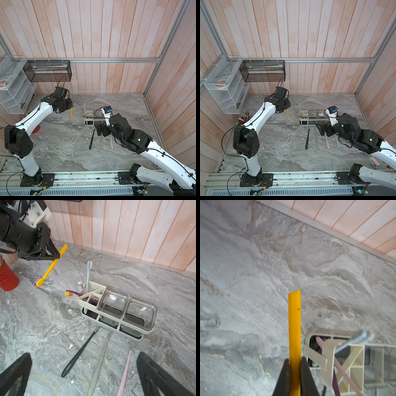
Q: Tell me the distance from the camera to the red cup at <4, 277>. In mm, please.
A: Roughly 457 mm
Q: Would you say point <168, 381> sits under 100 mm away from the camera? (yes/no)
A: Yes
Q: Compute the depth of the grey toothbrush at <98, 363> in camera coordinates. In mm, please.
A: Roughly 354 mm
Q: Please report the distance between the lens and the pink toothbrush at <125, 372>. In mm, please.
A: Roughly 343 mm
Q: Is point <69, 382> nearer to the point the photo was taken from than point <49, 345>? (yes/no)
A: Yes
